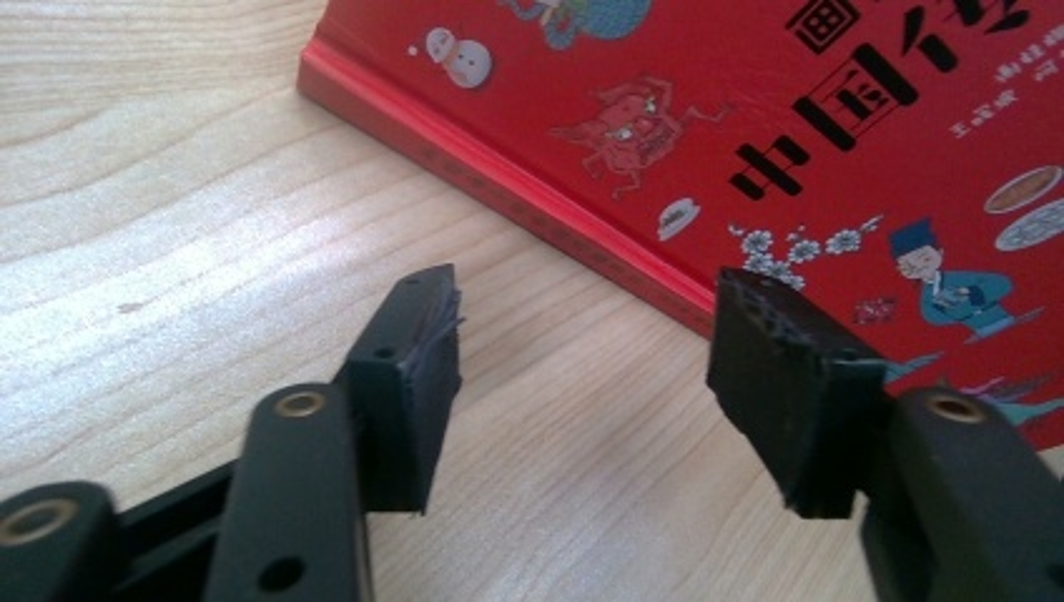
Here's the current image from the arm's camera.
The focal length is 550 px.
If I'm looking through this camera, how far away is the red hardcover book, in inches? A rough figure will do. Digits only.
4
